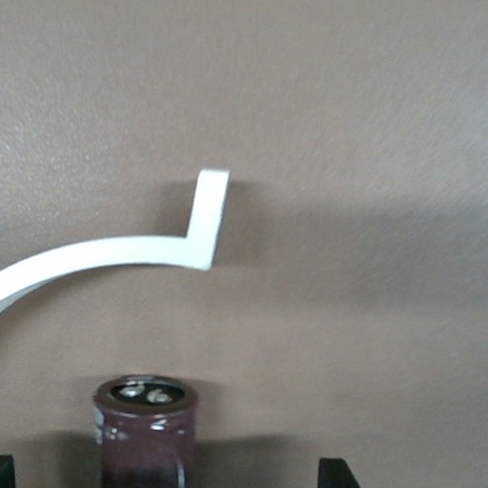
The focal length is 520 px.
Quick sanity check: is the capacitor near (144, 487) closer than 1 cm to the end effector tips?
No
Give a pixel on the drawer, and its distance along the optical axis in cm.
Not in the image
